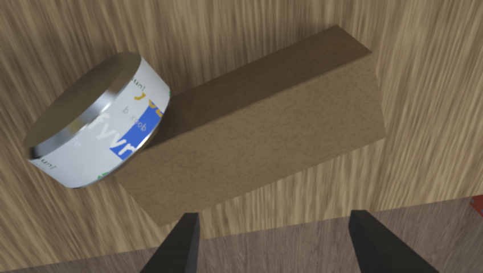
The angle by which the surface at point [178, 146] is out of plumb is 90°.
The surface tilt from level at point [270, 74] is 90°.
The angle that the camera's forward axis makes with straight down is 36°.
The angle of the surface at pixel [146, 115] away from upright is 39°.
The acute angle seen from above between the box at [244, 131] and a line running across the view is 22°.
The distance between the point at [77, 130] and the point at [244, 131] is 3.6 inches.
